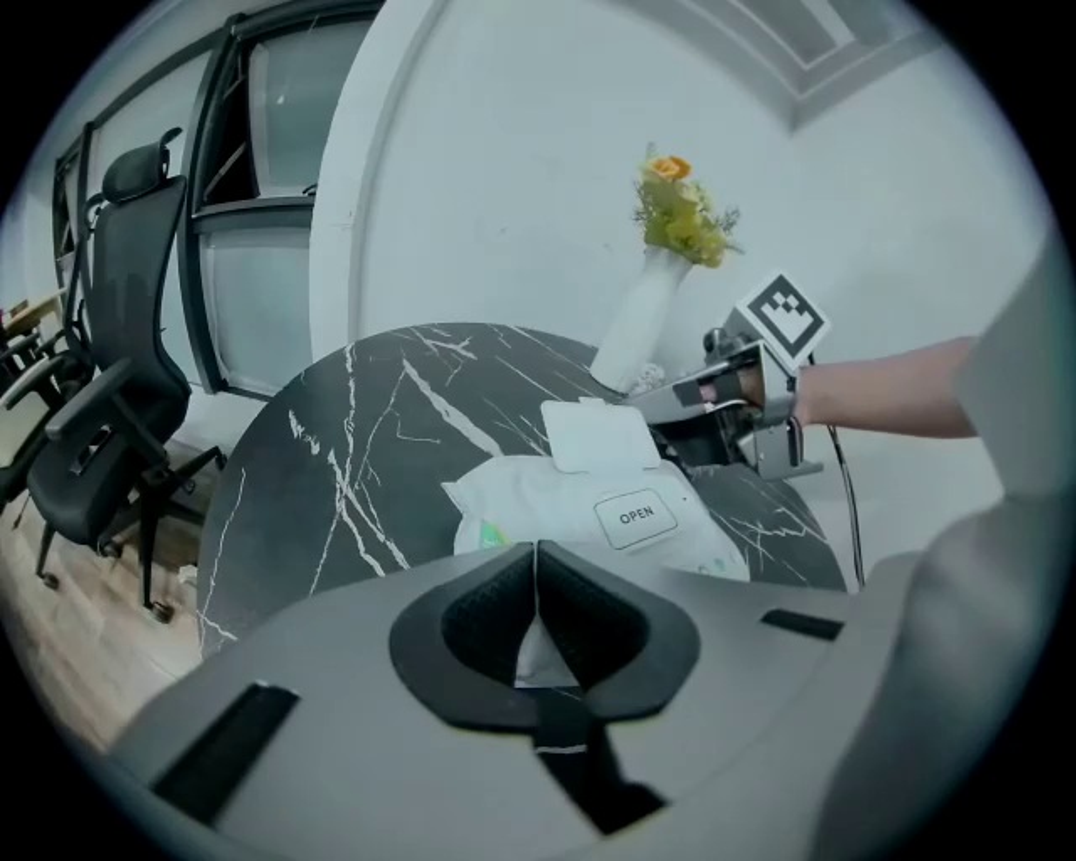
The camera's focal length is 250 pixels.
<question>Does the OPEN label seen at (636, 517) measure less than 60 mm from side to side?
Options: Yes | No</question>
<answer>Yes</answer>
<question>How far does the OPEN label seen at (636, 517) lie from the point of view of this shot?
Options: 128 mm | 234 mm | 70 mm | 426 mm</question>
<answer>128 mm</answer>
